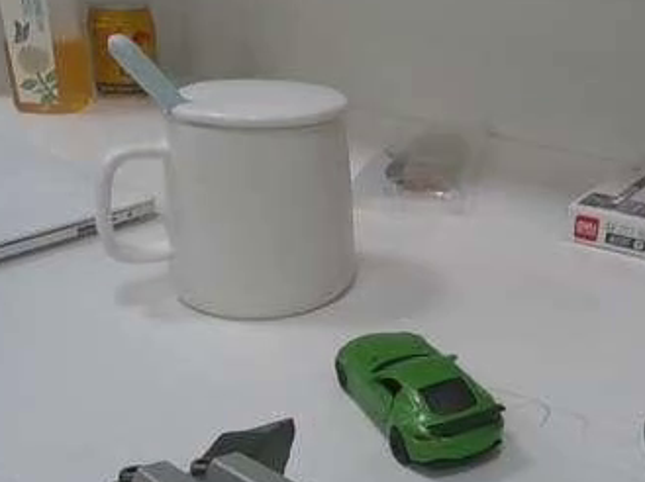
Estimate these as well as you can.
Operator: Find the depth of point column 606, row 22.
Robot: 57.5 centimetres
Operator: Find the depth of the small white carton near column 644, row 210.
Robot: 42.8 centimetres
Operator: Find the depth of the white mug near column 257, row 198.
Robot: 34.5 centimetres
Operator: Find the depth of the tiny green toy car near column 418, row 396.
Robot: 26.0 centimetres
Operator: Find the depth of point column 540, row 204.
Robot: 51.1 centimetres
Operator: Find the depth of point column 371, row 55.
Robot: 75.1 centimetres
